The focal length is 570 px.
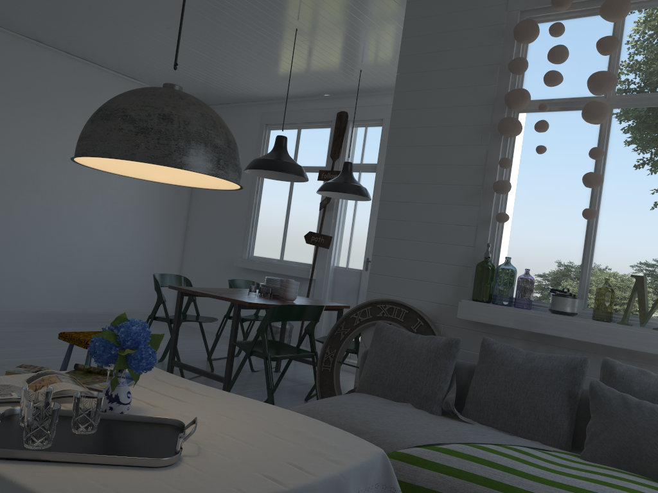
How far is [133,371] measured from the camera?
6.55ft

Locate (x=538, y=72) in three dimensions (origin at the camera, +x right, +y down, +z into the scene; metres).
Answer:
(1.47, -1.29, 4.00)

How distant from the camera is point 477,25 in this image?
13.9ft

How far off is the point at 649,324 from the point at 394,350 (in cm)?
154

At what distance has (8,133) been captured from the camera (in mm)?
7229

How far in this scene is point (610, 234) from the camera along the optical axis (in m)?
3.64

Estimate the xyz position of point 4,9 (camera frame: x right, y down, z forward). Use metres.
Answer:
(-3.65, -2.79, 6.42)

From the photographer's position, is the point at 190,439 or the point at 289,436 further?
the point at 289,436

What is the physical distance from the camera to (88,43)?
721 centimetres

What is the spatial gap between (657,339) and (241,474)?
8.67ft

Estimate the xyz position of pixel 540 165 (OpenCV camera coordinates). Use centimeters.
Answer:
(146, -63, 394)

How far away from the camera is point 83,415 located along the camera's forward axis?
5.81ft

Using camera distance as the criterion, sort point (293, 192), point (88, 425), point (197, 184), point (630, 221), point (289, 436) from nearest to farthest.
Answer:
point (88, 425) < point (289, 436) < point (197, 184) < point (630, 221) < point (293, 192)

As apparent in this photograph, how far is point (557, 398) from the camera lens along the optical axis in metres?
3.15

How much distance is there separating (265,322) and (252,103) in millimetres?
5364

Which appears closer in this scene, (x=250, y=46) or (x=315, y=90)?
(x=250, y=46)

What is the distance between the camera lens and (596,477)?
2590 mm

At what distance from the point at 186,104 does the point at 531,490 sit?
2114 millimetres

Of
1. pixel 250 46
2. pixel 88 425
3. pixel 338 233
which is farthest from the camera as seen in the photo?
pixel 338 233

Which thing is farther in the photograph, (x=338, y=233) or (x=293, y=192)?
(x=293, y=192)

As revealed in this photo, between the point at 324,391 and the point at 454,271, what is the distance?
4.62 ft

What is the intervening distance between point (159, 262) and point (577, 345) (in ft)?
23.4

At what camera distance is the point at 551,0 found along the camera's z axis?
3801 millimetres
